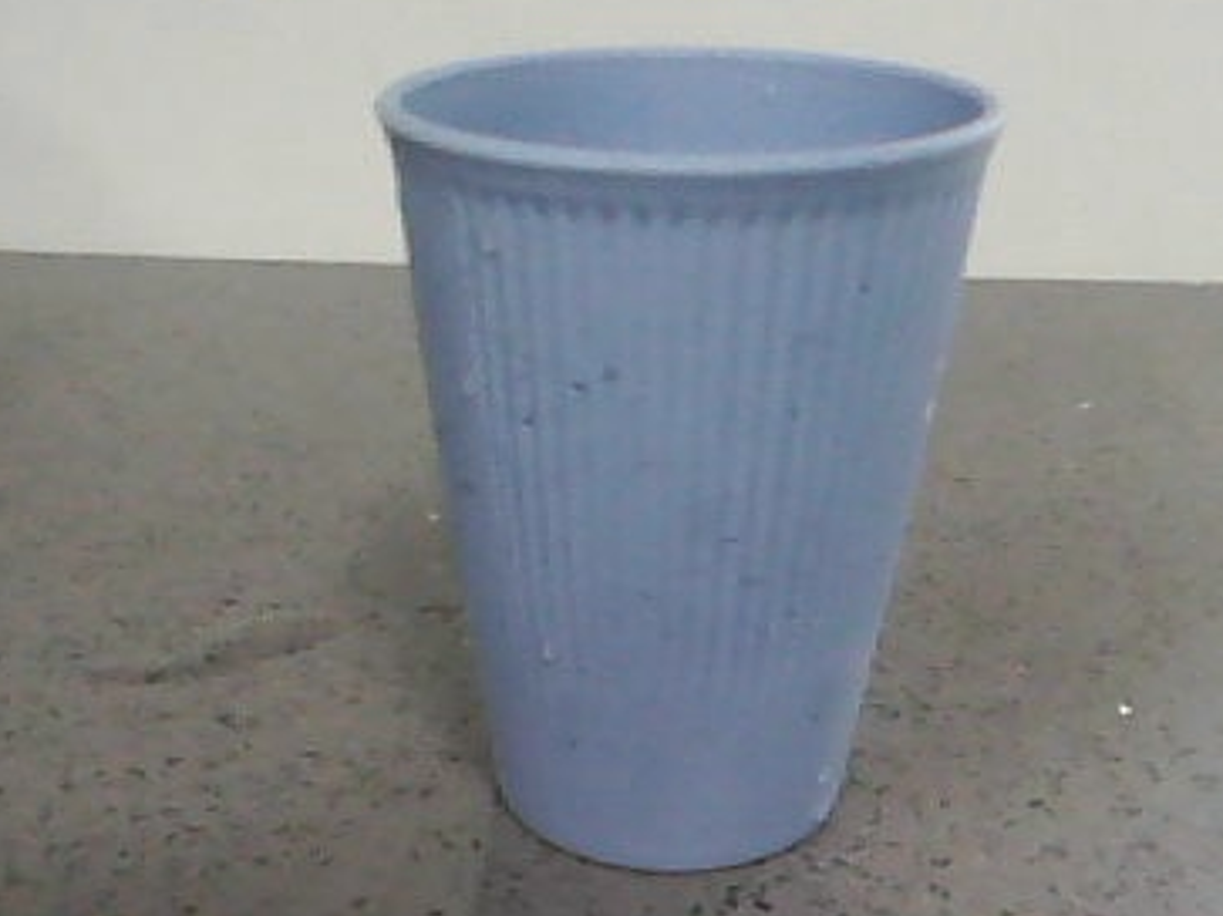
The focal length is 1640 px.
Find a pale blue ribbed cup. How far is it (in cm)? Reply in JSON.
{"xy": [685, 452], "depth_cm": 20.8}
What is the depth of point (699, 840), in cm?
24.7
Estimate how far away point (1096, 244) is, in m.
0.533
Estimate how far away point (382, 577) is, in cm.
34.3
